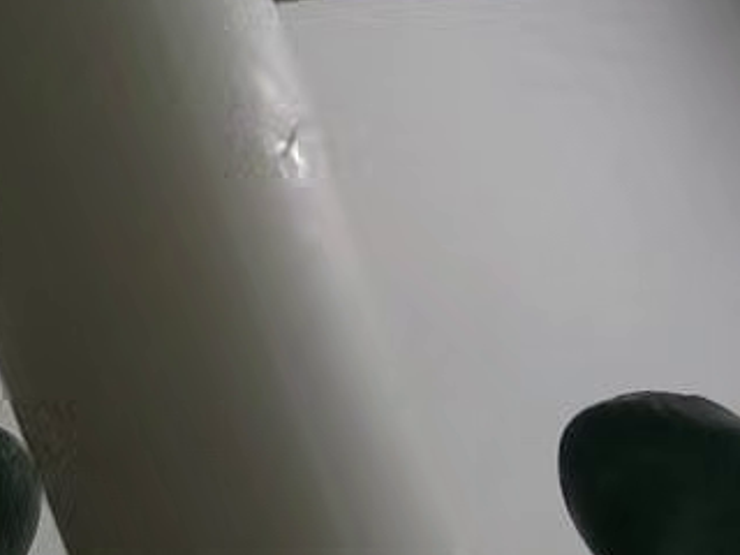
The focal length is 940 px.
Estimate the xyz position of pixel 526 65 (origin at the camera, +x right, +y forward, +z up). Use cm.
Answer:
(12.8, 83.6, 17.8)

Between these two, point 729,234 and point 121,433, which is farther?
point 729,234

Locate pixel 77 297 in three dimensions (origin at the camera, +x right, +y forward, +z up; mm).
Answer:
(-25, 76, -2)

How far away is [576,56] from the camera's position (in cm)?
86.1

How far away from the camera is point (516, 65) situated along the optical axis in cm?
83.2

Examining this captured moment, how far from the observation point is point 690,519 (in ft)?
0.271

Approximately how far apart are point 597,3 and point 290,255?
0.855 meters

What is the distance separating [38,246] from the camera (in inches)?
2.99

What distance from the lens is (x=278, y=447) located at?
3.06 inches

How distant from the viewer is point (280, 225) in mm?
82

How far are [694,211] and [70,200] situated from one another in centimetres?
87.0

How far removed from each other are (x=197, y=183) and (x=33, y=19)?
0.062 feet

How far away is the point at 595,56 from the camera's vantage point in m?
0.868

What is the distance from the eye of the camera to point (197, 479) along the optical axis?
0.249 ft

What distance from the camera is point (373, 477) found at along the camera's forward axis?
8.2 cm

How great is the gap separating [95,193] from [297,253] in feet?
0.060

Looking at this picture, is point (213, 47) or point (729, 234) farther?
point (729, 234)

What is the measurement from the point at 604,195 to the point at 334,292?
78.9cm

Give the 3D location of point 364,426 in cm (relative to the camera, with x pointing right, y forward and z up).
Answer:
(-0.1, 8.3, -1.3)
